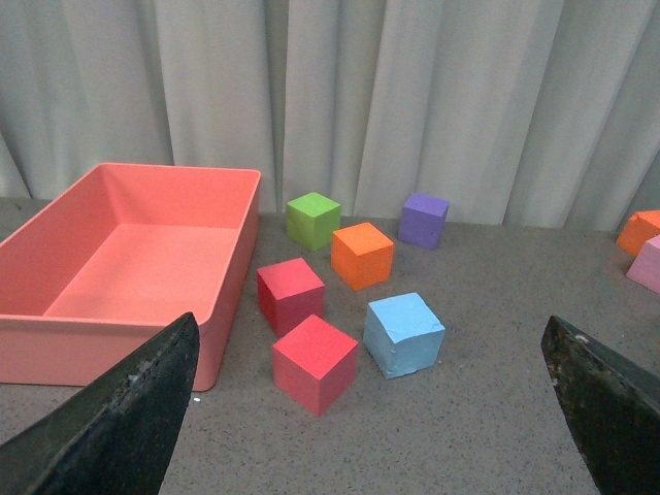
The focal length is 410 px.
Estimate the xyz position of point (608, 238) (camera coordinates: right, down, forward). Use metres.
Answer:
(0.490, -0.026, 0.716)

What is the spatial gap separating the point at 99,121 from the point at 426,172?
52.8 cm

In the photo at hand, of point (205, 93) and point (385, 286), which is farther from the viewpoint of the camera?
point (205, 93)

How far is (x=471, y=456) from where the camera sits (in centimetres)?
36.9

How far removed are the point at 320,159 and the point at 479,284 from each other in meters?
0.310

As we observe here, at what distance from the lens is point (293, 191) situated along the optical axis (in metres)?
0.696

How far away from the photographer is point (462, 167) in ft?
2.229

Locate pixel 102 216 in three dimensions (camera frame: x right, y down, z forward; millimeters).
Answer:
(-339, -56, 611)

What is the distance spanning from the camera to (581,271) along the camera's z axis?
2.053 ft

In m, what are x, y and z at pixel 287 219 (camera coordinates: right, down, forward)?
(-0.066, -0.054, 0.644)

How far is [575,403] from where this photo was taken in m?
0.087

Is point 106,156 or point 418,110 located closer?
point 418,110

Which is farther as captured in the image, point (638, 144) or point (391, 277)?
point (638, 144)

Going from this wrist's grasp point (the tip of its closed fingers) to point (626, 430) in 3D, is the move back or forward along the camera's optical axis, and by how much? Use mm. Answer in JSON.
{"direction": "back", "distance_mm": 28}

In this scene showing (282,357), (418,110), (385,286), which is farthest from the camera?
(418,110)

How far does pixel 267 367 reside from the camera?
439mm

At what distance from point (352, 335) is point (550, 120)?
1.541ft

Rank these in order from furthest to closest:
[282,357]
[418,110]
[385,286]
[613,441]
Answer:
[418,110], [385,286], [282,357], [613,441]

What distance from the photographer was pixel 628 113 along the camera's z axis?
2.099 ft

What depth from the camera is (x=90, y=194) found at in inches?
22.66

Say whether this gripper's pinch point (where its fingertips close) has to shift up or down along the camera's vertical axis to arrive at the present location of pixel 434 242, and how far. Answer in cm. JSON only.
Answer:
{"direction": "up", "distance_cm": 3.5}

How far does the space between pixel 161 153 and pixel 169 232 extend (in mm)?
144

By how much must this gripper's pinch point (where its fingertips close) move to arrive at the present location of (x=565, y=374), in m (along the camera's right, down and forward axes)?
(0.042, 0.008, -0.012)

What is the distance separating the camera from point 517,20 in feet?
1.809

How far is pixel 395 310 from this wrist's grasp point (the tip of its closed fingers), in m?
0.341

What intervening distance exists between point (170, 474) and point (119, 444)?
32.7 centimetres

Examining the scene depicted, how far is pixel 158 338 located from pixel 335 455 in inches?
12.65
